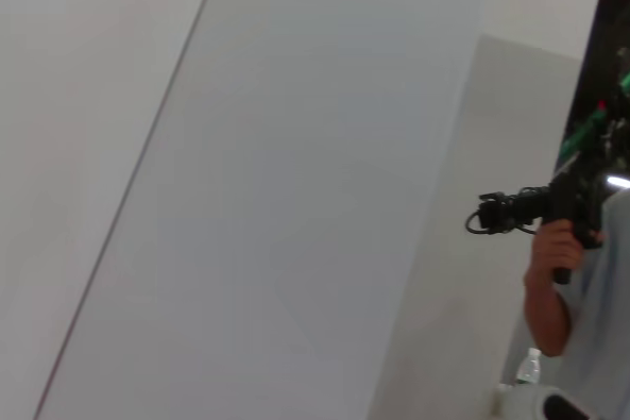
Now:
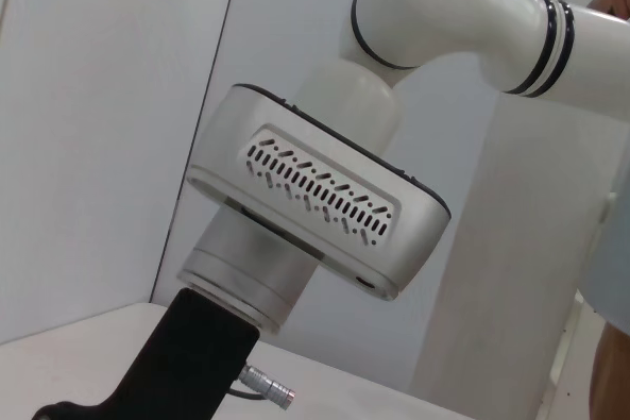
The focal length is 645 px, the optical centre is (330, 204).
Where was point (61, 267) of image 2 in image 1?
out of view
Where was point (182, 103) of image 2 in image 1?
[60, 299]
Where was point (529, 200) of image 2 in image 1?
[424, 392]
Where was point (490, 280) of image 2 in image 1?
out of view
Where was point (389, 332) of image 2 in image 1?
out of view
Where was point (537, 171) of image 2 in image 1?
[430, 361]
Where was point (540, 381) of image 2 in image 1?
out of view
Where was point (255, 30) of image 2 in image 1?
[153, 221]
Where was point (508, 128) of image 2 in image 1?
[402, 315]
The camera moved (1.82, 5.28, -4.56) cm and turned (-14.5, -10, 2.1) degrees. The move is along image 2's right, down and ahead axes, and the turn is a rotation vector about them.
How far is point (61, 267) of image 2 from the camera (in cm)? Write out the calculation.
Match in image 1: out of view, so can't triangulate
Depth ~ 69.3 cm
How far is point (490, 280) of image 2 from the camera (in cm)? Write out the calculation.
Match in image 1: out of view, so can't triangulate
Depth ~ 172.7 cm
